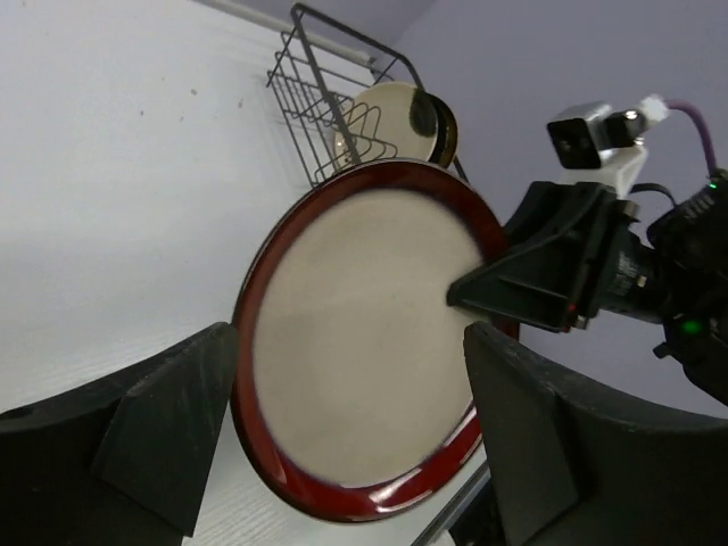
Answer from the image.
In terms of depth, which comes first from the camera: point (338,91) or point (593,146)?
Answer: Point (593,146)
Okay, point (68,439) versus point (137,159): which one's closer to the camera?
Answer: Point (68,439)
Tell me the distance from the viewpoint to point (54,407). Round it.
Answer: 8cm
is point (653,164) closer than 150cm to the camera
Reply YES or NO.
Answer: YES
